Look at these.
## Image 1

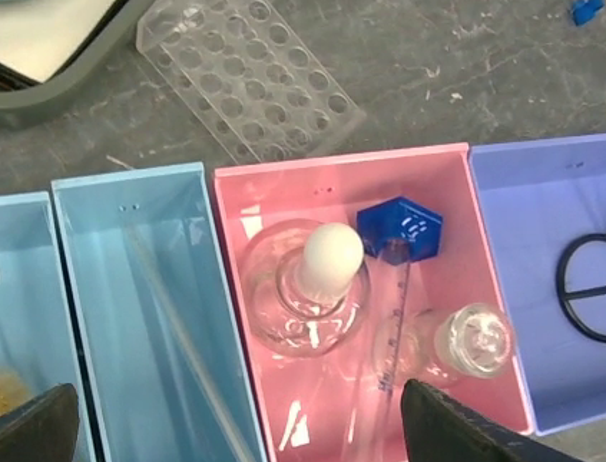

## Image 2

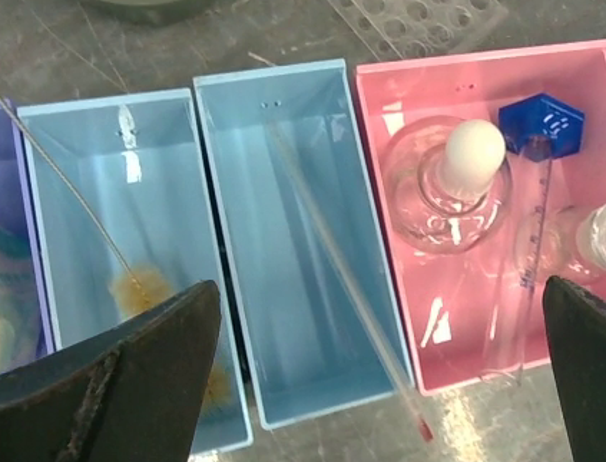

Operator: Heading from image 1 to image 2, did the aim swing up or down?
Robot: Down.
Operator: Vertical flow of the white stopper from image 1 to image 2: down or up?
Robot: Up.
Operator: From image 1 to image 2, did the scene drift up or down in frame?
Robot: Up.
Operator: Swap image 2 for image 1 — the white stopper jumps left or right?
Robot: Left.
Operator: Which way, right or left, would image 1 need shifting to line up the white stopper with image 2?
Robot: Right.
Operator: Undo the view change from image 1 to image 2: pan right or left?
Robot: Right.
